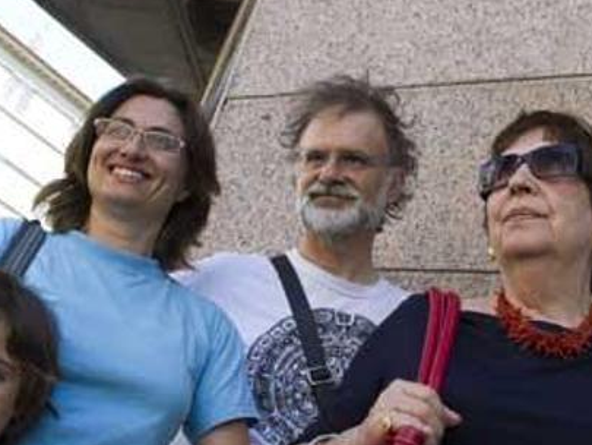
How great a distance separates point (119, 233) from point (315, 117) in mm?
701

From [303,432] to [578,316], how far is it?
66 cm

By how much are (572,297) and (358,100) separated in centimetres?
101

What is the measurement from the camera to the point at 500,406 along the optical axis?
210 cm

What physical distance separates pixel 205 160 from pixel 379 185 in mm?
495

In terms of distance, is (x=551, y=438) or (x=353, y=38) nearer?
(x=551, y=438)

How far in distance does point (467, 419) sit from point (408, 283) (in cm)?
169

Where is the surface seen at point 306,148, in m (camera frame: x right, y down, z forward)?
(0.03, -0.21, 3.11)

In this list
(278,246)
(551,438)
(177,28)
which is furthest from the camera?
(177,28)

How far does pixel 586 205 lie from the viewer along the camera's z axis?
248 centimetres

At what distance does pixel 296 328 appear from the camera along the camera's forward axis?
2.79 meters

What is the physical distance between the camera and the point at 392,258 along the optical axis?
12.7 ft

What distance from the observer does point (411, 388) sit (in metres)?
2.01

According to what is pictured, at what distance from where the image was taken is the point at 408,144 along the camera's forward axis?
3.32 m

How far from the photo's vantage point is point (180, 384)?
245 cm

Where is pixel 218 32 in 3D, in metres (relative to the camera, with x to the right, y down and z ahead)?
(-0.69, -1.68, 9.85)

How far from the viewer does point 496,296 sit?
8.08ft

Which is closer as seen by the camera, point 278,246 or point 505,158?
point 505,158

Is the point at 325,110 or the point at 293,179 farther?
the point at 293,179

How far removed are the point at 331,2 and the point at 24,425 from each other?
2825mm

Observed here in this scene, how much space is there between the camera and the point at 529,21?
13.6 ft

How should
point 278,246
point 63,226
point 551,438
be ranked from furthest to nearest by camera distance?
point 278,246, point 63,226, point 551,438

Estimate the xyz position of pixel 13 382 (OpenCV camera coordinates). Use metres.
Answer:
(-0.56, 0.32, 2.27)
